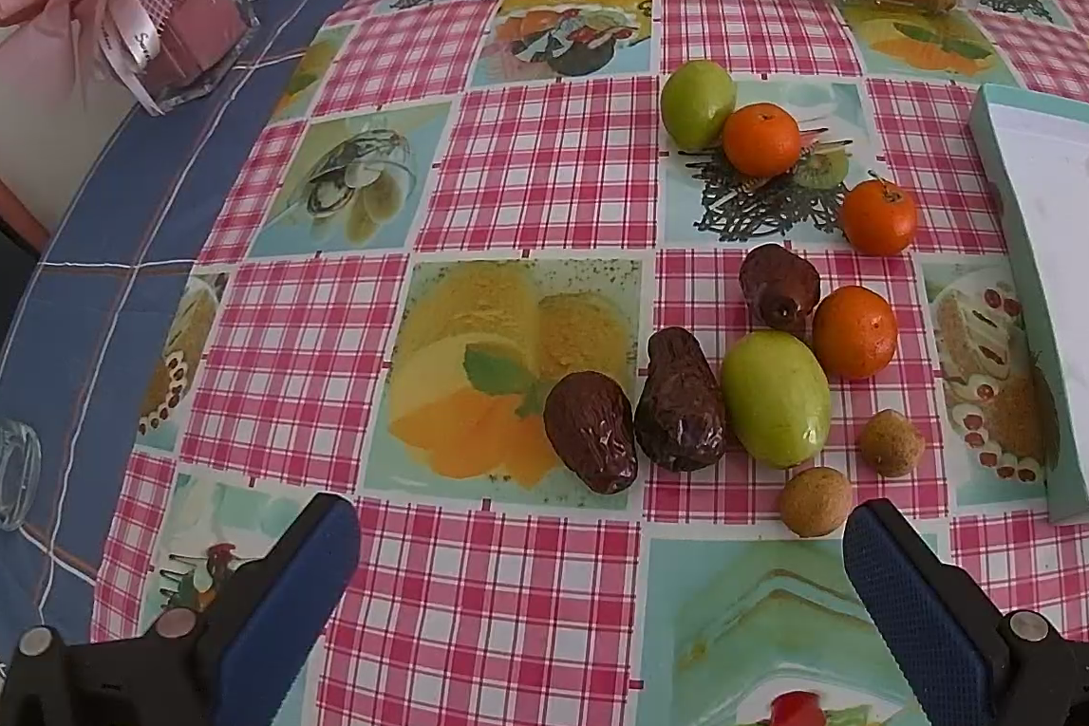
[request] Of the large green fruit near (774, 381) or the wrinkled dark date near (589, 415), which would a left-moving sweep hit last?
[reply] the wrinkled dark date
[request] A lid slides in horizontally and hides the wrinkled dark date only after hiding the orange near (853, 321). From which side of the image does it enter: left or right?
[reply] right
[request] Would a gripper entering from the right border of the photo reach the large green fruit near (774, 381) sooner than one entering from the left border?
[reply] yes
